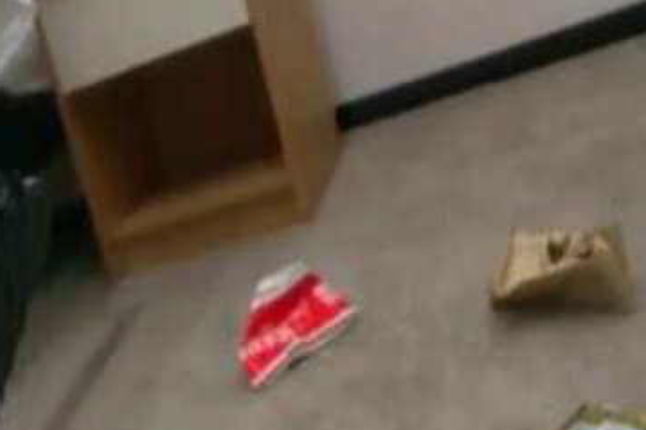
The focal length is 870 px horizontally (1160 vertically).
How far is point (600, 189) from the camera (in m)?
1.225
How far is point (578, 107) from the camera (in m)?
1.508
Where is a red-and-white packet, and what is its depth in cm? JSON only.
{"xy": [296, 317], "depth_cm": 115.9}
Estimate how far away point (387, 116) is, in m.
1.841
